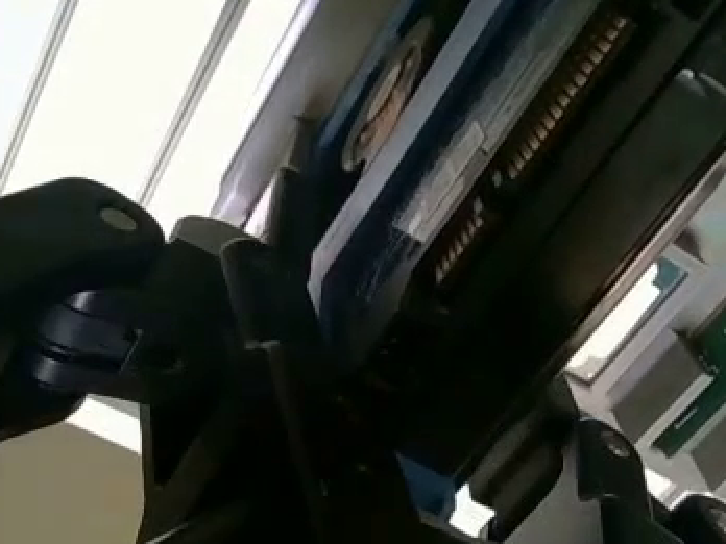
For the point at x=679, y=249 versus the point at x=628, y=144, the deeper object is the point at x=679, y=249.
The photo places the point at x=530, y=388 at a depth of 0.110m.
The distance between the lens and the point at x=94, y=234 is 0.102m.
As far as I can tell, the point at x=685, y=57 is 0.094m from the camera.
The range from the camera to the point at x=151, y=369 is 0.103m.
